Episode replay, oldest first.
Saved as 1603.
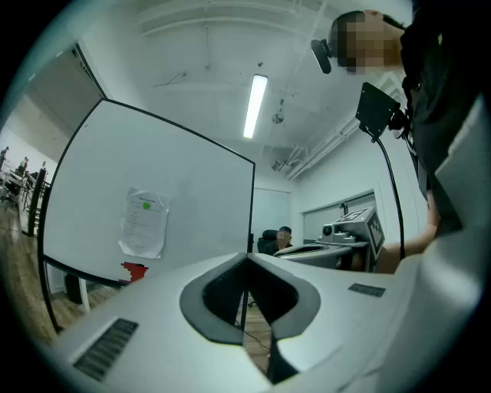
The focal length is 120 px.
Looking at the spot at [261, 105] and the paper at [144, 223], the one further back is the spot at [261, 105].
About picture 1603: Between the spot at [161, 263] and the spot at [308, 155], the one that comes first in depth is the spot at [161, 263].
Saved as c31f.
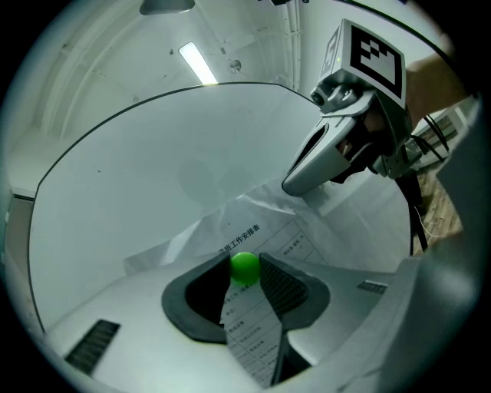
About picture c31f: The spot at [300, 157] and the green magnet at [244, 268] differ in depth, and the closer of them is the green magnet at [244, 268].
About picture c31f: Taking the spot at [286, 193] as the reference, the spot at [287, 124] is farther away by 0.10 metres.
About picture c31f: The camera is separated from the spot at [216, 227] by 0.11 metres.
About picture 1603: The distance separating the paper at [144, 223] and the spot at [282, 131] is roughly 3.12 metres.
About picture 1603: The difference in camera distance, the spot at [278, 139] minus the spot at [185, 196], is 2.30 metres.
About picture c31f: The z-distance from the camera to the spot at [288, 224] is 0.12 metres.
